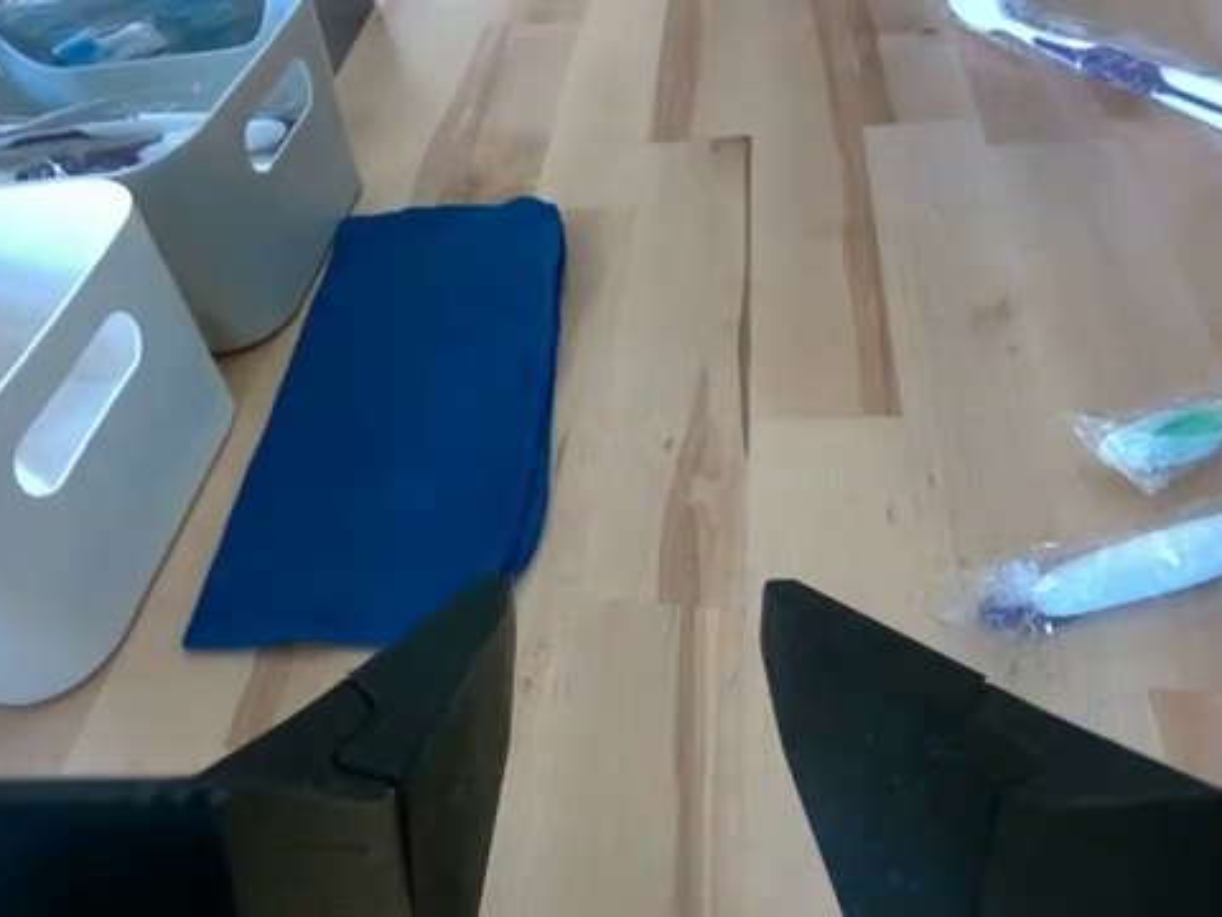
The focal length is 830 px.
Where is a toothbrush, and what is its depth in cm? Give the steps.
Pixel: (1164, 561)
Edges: (1171, 528), (1186, 590)
Size in the image = sqrt((1186 - 1171)**2 + (590 - 528)**2) = 64 px
Actual size ~ 1.4 cm
Depth = focal length * actual size / size in the image = 830 * 1.4 / 64 = 18.2 cm
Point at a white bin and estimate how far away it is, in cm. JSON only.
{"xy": [1, 284], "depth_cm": 27.4}
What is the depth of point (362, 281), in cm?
31.8
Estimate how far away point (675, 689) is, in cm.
19.9
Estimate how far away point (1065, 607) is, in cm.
19.0
